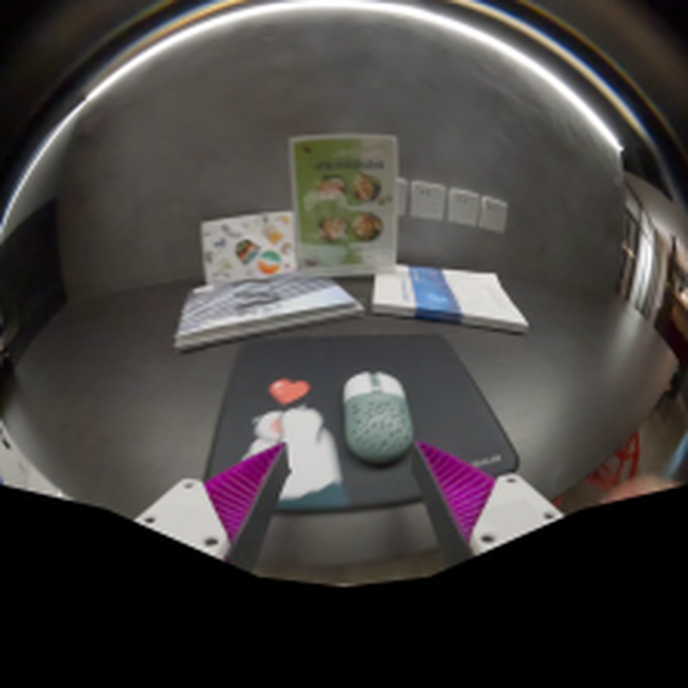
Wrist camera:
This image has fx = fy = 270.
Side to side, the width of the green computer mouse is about 5.7 cm.
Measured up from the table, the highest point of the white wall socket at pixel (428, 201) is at 22.6 cm.
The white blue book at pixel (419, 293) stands 3.3 cm high.
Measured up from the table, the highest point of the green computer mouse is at 3.1 cm.
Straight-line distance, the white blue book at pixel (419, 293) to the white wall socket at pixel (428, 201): 27.1 cm.
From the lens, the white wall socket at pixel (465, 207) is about 57.4 cm away.
